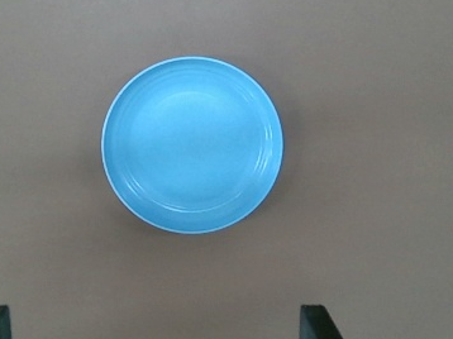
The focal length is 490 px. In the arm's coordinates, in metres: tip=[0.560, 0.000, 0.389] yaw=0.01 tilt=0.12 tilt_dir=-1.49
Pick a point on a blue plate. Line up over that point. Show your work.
Blue plate: at (190, 143)
Going straight down, the gripper lands at: (175, 113)
Error right in the picture ≈ 0.017 m
Error up in the picture ≈ -0.034 m
Picture right, in the arm's axes = (cos(yaw), sin(yaw)) = (cos(0.01), sin(0.01)) = (1.000, 0.010)
Picture up, in the arm's axes = (-sin(yaw), cos(yaw)) = (-0.010, 1.000)
Move = error right × picture right + error up × picture up = 0.017 × (1.000, 0.010) + (-0.034) × (-0.010, 1.000) = (0.017, -0.034) m
Goal = tip + move = (0.560, 0.000) + (0.017, -0.034) = (0.577, -0.034) m
Length of the move = √(0.017² + (-0.034)²) = 0.038 m
Lined up already (within 0.02 m)? 0.038 ≥ 0.02, so no
